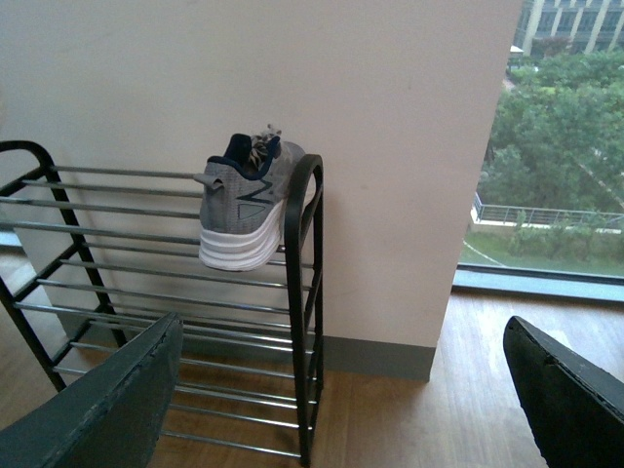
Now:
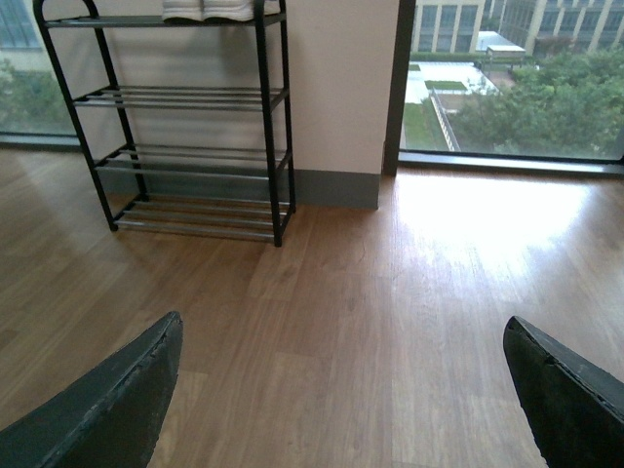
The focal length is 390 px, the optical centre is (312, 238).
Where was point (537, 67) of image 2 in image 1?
[536, 69]
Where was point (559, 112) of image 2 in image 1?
[557, 113]
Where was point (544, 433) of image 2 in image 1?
on the gripper
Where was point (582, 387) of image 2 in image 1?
on the gripper
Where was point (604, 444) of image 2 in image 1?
on the gripper
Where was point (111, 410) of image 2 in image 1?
on the gripper
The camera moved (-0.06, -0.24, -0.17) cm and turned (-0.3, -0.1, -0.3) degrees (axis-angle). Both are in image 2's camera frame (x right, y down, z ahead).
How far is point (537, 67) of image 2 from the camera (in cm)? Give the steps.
In image 1: (536, 69)
Lens distortion: small
With the camera's turn undone = (536, 69) rotated by (0.3, 0.1, 0.3) degrees = (538, 68)
Shift in x = 538 − 537 = 1 px, too small to triangulate
Estimated depth ≈ 118.1 cm
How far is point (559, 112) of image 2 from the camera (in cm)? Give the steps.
In image 1: (557, 113)
Lens distortion: small
With the camera's turn undone = (557, 113) rotated by (0.3, 0.1, 0.3) degrees = (559, 112)
Shift in x = 559 − 559 = 0 px, too small to triangulate
Estimated depth ≈ 124.0 cm
